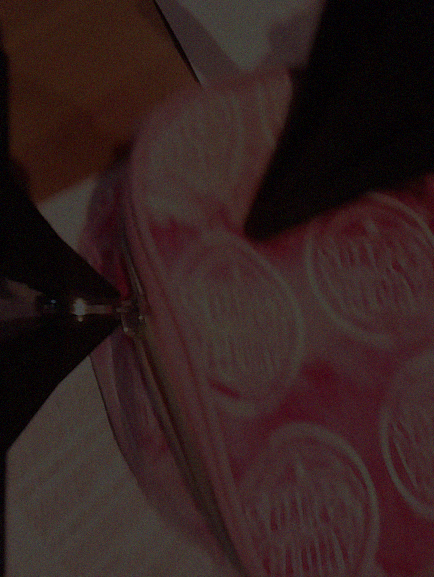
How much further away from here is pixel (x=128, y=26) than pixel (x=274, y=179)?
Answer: My estimate is 7.1 centimeters.
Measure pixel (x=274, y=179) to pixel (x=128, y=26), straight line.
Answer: Roughly 12.4 centimeters in a straight line.
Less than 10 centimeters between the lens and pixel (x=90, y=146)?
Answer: No
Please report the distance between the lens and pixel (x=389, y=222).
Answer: Close to 15.6 centimeters.
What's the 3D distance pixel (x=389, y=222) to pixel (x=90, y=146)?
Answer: About 12.6 centimeters apart.
